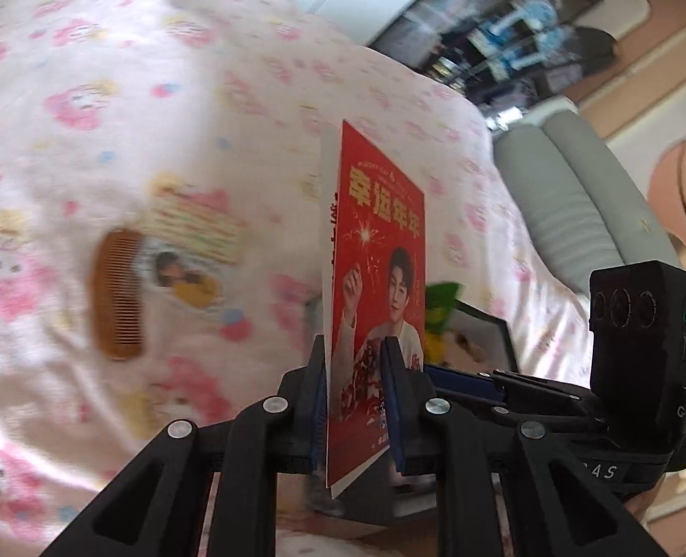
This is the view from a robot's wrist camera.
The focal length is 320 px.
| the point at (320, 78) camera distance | 610 mm |
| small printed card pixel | (184, 280) |
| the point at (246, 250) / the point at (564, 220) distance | 1087 mm |
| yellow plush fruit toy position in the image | Can't see any yellow plush fruit toy |
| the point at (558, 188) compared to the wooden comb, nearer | The wooden comb |
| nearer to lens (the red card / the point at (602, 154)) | The red card |
